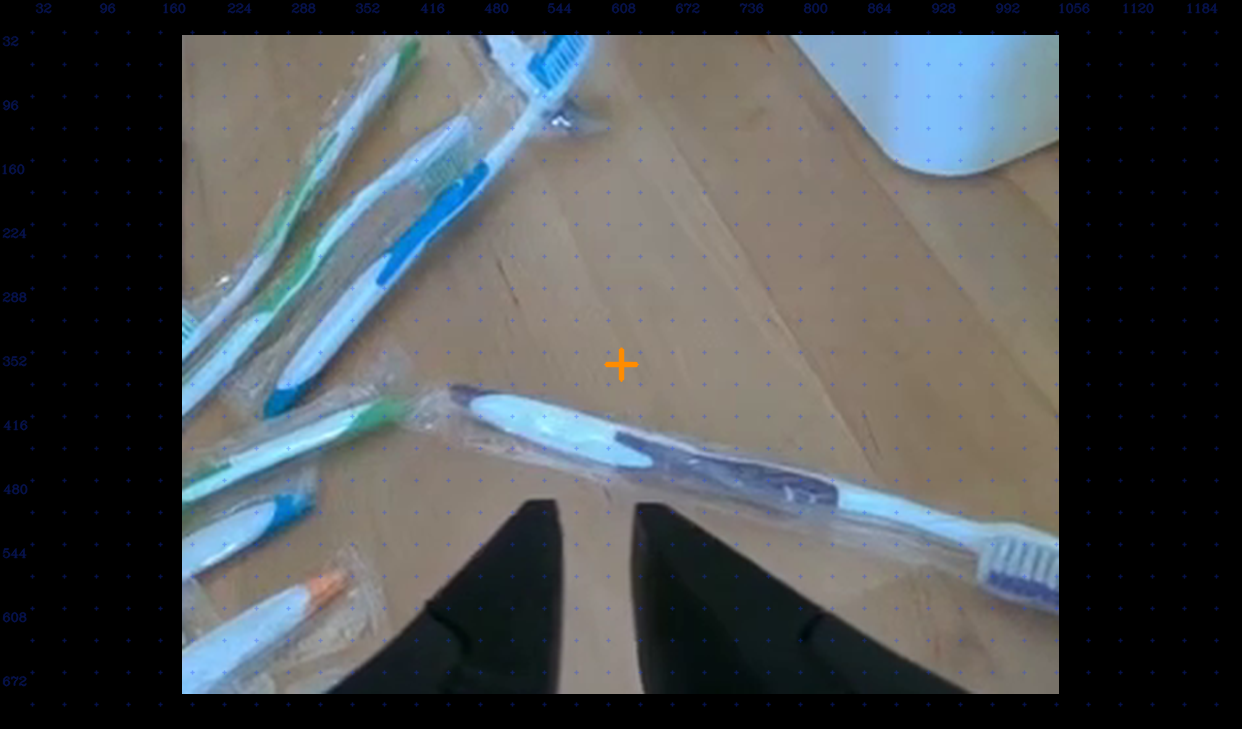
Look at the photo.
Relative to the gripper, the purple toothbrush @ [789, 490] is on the right.
